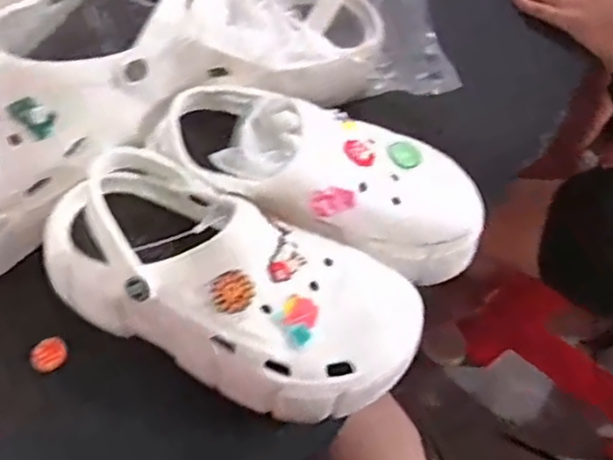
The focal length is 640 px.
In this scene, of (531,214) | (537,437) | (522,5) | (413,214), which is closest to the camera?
(413,214)

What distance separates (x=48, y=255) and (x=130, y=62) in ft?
0.450

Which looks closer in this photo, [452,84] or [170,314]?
[170,314]

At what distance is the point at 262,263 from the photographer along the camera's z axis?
0.396 m

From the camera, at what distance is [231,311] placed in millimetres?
390

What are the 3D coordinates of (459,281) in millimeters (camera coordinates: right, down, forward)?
(293, 93, 1250)

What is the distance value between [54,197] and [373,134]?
0.740 ft

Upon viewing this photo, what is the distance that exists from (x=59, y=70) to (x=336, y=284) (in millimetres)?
219

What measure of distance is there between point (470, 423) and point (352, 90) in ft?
2.919

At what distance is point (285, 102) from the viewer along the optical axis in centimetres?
46.0

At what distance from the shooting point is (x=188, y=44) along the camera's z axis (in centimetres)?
42.0

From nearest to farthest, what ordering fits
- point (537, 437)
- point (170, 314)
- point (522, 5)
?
point (170, 314), point (522, 5), point (537, 437)

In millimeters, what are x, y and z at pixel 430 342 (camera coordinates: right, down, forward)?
(244, 215, 1300)

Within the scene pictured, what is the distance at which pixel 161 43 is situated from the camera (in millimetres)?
412

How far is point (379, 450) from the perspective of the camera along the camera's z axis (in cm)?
62.0

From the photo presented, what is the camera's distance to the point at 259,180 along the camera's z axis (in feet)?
1.386

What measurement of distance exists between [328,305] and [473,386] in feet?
3.148

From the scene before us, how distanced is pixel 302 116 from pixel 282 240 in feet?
0.309

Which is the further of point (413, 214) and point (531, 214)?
point (531, 214)

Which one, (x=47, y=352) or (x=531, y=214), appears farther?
(x=531, y=214)

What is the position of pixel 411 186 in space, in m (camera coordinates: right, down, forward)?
(0.074, -0.031, 0.448)

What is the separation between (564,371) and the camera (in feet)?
3.984

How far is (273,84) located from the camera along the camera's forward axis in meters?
0.522
